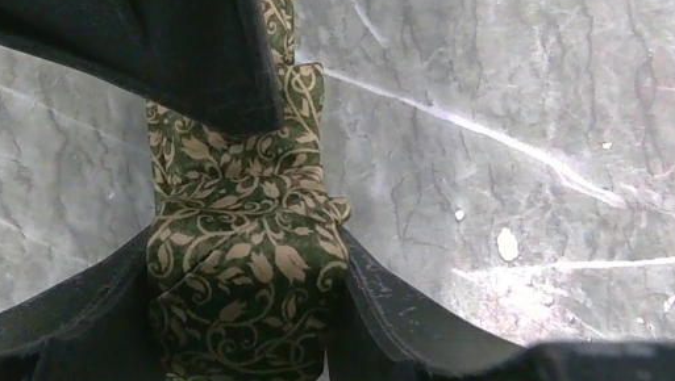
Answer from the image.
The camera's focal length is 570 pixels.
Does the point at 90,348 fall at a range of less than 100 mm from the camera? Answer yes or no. yes
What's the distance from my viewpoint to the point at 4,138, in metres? approximately 0.147 m
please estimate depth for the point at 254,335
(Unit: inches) approximately 4.4 in
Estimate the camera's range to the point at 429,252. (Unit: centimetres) approximately 15.9 cm
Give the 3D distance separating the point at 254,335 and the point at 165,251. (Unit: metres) approximately 0.024 m
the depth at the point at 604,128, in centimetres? approximately 16.2 cm
